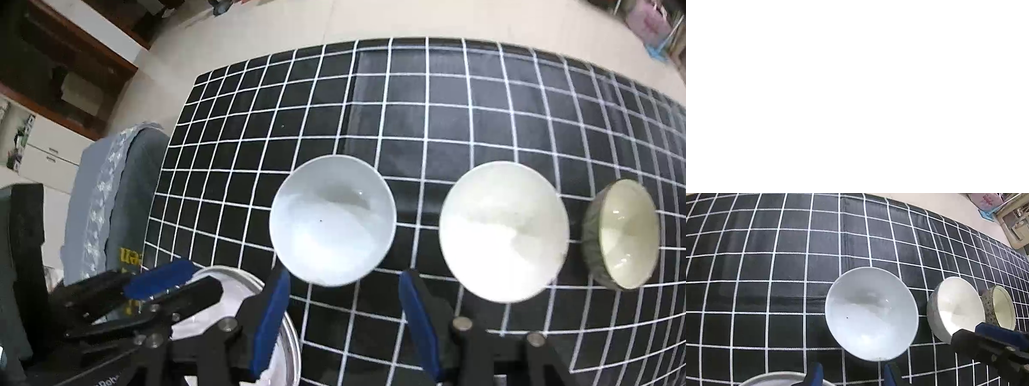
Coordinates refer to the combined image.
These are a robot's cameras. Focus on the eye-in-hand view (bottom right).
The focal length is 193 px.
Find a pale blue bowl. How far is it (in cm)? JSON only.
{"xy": [871, 314], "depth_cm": 27.6}
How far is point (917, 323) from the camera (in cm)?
24.1
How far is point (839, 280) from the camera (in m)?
0.23
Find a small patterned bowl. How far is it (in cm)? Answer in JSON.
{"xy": [1003, 308], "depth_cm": 34.7}
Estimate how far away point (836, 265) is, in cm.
29.4
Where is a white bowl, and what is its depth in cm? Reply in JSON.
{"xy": [956, 308], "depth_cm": 32.6}
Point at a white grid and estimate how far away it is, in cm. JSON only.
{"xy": [755, 294], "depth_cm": 24.9}
